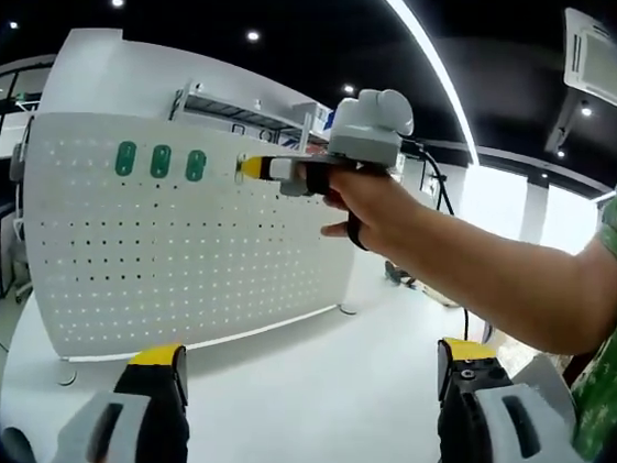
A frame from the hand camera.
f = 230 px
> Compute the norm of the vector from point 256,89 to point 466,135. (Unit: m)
3.41 metres
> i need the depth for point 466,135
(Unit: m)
3.04 metres
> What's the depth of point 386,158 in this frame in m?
0.19 metres
